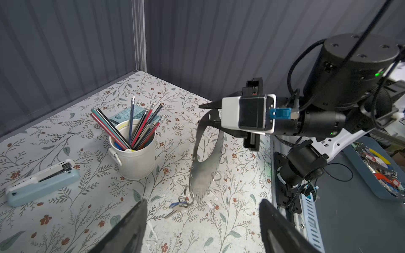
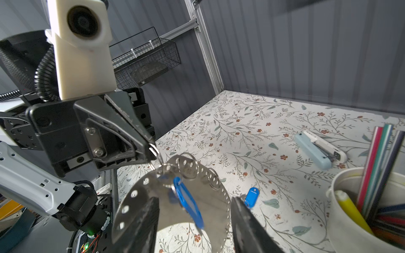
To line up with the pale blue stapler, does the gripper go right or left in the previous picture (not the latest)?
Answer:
left
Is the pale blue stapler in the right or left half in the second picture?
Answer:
right
